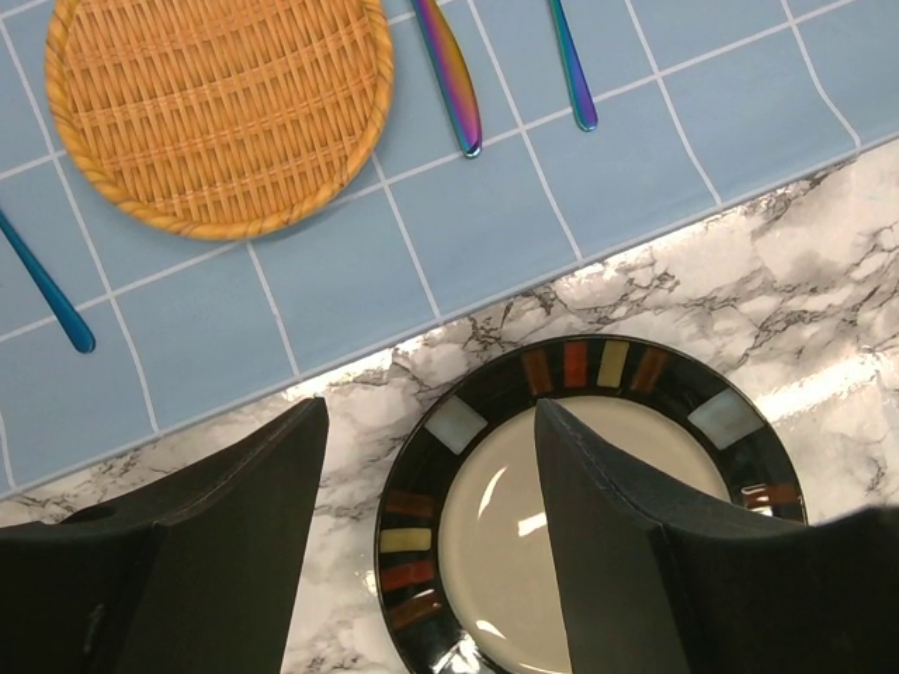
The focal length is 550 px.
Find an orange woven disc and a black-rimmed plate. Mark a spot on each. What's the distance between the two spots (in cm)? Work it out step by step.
Orange woven disc: at (219, 118), depth ≈ 29.3 cm
Black-rimmed plate: at (464, 558), depth ≈ 29.2 cm
Offset across the image ≈ 26.9 cm
Depth offset = 29.3 − 29.2 = 0.1 cm
Straight-line distance = √(offset across the image² + depth offset²) = √(26.9² + 0.1²) = 26.9 cm
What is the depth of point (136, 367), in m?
0.301
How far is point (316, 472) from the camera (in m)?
0.139
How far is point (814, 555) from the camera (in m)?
0.040
